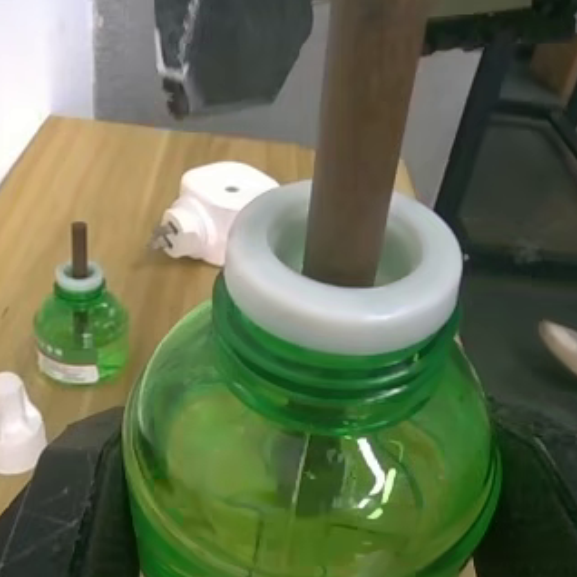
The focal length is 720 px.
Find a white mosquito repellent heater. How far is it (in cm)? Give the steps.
Position in the image: (213, 207)
Opposite edges: (176, 258), (241, 164)
Apparent span = √((241 − 176)² + (258 − 164)²) = 114 px
Actual span ≈ 6.9 cm
Distance = focal length × actual span ÷ apparent span = 720 × 6.9 ÷ 114 = 43.6 cm
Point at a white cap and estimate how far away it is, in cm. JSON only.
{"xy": [11, 425], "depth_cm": 28.6}
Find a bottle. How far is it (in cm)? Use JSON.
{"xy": [309, 472], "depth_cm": 6.9}
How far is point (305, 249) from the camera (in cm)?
7.0
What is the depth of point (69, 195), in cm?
48.1
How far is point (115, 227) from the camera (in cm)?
45.5
